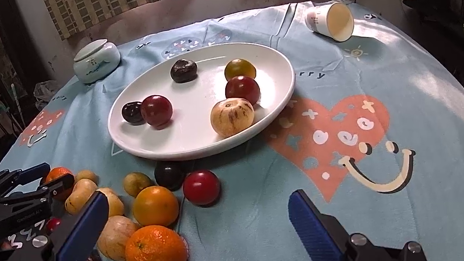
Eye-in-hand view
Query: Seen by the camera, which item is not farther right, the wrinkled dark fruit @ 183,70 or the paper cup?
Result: the wrinkled dark fruit
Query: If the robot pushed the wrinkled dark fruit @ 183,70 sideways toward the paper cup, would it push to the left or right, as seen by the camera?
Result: right
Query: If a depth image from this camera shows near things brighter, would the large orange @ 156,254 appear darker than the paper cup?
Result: no
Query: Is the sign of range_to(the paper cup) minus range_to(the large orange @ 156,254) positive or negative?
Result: positive
